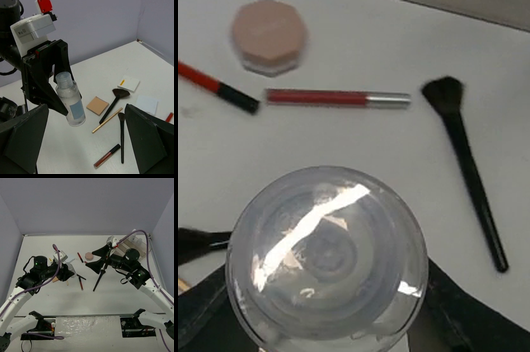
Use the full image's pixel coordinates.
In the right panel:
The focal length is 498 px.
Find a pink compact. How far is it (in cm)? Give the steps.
Pixel: (267, 35)
Endpoints: (230, 37), (307, 37)
Span in the image = 307 − 230 = 77 px
Physical span ≈ 6.6 cm
Distance = focal length × physical span / span in the image = 498 × 6.6 / 77 = 42.7 cm
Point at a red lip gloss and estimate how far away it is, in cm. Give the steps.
Pixel: (336, 97)
Endpoints: (266, 97), (409, 101)
Span in the image = √((409 − 266)² + (101 − 97)²) = 143 px
Physical span ≈ 12.9 cm
Distance = focal length × physical span / span in the image = 498 × 12.9 / 143 = 44.9 cm
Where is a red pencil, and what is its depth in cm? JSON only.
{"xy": [205, 83], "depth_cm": 43.2}
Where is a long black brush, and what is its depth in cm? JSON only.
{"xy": [468, 173], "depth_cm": 43.4}
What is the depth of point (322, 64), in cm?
46.5
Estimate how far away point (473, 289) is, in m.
0.41
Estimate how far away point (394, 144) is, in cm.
44.5
